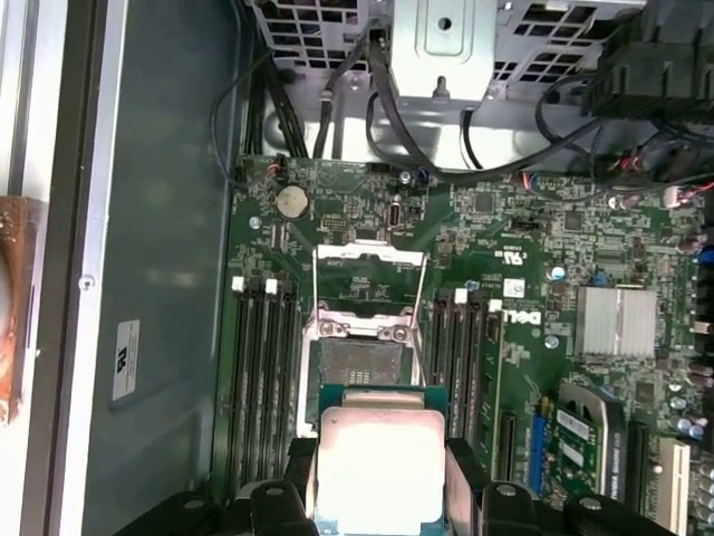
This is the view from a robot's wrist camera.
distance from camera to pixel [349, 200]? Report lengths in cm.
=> 28.6 centimeters
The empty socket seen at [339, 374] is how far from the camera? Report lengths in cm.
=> 28.0 centimeters
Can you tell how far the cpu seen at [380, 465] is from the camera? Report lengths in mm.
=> 147 millimeters
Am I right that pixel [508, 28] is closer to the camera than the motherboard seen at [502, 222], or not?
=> yep
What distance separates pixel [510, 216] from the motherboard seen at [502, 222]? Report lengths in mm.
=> 7 millimeters
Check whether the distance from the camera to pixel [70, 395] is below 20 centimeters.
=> yep
